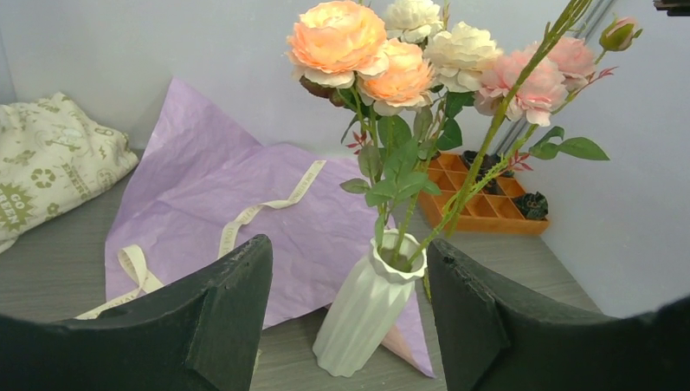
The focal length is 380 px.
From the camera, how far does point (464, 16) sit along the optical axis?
2.623ft

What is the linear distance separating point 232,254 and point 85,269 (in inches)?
21.30

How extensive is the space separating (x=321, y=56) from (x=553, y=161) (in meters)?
0.906

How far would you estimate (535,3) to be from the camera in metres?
0.830

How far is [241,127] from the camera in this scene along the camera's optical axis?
0.798 meters

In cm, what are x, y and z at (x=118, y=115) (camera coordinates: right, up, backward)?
(-43.5, 15.3, -72.2)

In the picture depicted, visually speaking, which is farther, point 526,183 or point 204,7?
point 526,183

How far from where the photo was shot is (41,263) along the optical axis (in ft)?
1.720

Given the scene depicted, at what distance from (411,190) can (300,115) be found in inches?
20.67

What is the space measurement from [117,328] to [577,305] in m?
0.970

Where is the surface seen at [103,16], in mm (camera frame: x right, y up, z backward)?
(-389, 287, -606)

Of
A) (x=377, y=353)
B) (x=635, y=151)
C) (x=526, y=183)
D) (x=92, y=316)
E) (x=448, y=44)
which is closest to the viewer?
(x=448, y=44)

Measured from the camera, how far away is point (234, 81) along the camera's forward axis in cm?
74.7

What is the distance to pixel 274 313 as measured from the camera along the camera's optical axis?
56.0cm

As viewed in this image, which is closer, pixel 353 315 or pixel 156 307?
pixel 156 307

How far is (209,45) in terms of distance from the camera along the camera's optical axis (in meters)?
0.687

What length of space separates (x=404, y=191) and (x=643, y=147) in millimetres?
707

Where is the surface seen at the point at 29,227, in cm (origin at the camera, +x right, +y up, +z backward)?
(-44.7, -4.6, -53.6)

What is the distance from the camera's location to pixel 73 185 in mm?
586

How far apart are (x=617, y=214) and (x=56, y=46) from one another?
1133 mm

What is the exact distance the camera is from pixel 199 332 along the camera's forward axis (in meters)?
0.080

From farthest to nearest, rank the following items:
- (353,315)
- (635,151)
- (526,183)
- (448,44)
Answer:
(526,183), (635,151), (353,315), (448,44)

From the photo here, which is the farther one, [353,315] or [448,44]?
[353,315]
